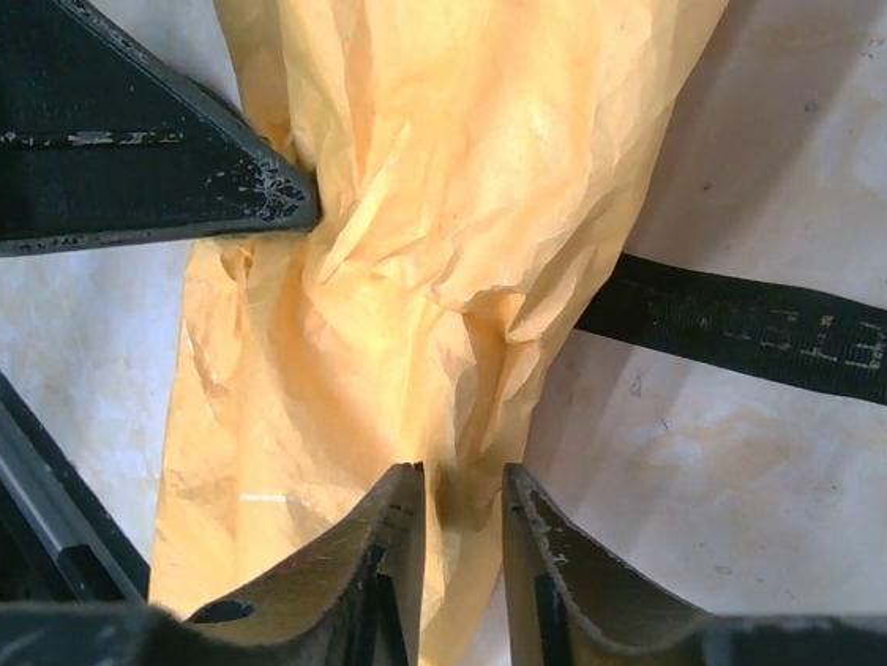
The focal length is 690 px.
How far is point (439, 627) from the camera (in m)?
0.17
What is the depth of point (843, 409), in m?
0.14
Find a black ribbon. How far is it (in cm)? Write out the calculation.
Position in the image: (879, 355)
Edge pixels: (860, 399), (880, 309)
Apparent span = sqrt((880 - 860)^2 + (399 - 309)^2) = 92 px
Physical span: about 1.8 cm
Distance = focal length * physical span / apparent span = 690 * 1.8 / 92 = 13.5 cm
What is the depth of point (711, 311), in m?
0.15
